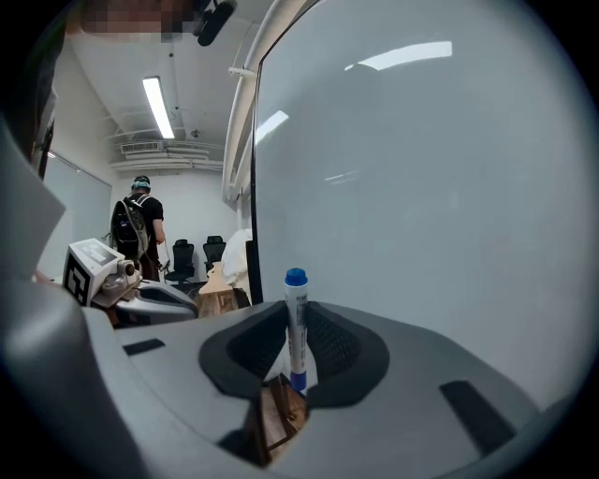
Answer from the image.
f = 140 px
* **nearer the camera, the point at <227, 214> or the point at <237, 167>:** point at <237, 167>
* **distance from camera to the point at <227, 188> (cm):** 229
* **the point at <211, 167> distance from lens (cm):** 258
